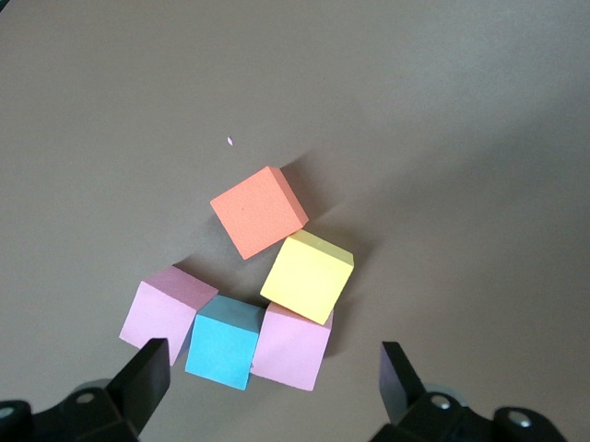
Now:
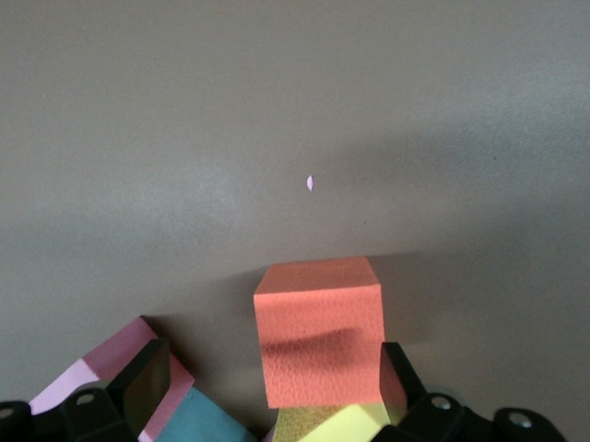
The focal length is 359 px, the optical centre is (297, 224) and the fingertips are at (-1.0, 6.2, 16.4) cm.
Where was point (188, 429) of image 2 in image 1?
[220, 309]
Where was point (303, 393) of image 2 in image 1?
[255, 238]
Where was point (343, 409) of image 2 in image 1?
[283, 243]
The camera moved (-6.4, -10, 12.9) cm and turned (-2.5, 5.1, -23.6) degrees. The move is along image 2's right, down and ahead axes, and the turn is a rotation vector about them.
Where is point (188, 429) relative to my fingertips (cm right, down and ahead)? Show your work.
Match in image 1: (220, 309)
Lens distortion: small
Without the rotation = (220, 309) rotated by (2.5, -5.1, 23.6) degrees = (162, 250)
Parallax in y = 250 - 429 = -179 px
Pixels from centre = 250 - 224 = 26 px
Depth = (focal length * move down - pixels from centre * move ahead) / parallax = (359 * (-10) - 26 * 12.9) / (-179) = (-3590 - 335.4) / (-179) = -3925.4 / (-179) = 21.9 cm
Right of the camera: about -6.8 cm
Down from the camera: about 12.7 cm
From the fingertips = (right, down, depth) - fingertips = (-6.8, 12.7, 21.9) - (-1.0, 6.2, 16.4) = (-5.8, 6.5, 5.5) cm
Between the fingers? no
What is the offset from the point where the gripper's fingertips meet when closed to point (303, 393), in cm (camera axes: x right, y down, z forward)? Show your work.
Match in image 1: (255, 238)
Lens distortion: small
Without the rotation = (255, 238) rotated by (2.5, -5.1, 23.6) degrees = (224, 198)
Parallax in y = 198 - 393 = -195 px
Pixels from centre = 198 - 224 = -26 px
Depth = (focal length * move down - pixels from centre * move ahead) / parallax = (359 * (-10) - (-26) * 12.9) / (-195) = (-3590 - (-335.4)) / (-195) = -3254.6 / (-195) = 16.7 cm
Right of the camera = (x - centre x) * depth / focal length = (303 - 297) * 16.7 / 359 = 0.3 cm
Down from the camera = (y - centre y) * depth / focal length = (393 - 224) * 16.7 / 359 = 7.9 cm
From the fingertips = (right, down, depth) - fingertips = (0.3, 7.9, 16.7) - (-1.0, 6.2, 16.4) = (1.3, 1.7, 0.3) cm
Between the fingers? maybe
